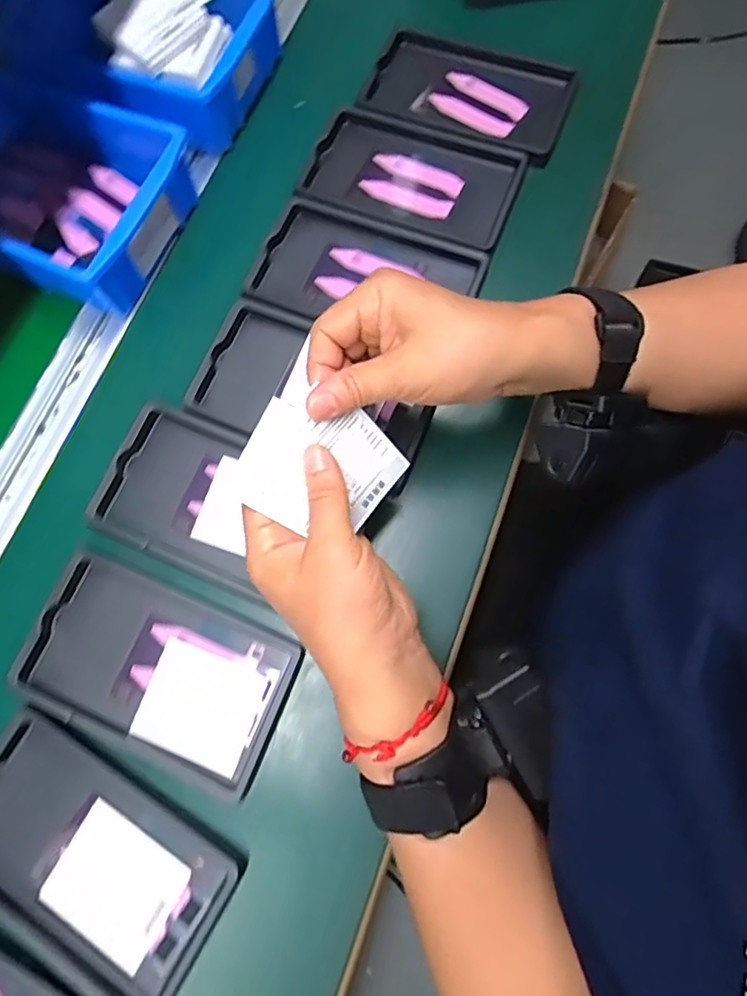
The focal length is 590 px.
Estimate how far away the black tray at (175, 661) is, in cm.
35.9
